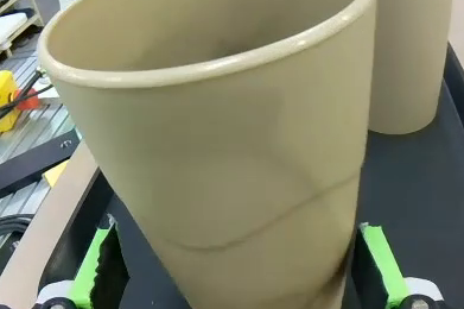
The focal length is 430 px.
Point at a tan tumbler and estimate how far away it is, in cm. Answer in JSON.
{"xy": [210, 75], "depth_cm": 7.2}
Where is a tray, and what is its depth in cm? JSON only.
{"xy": [450, 215], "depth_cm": 21.5}
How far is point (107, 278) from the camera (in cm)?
11.9
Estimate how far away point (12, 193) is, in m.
0.531
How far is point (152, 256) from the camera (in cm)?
23.4
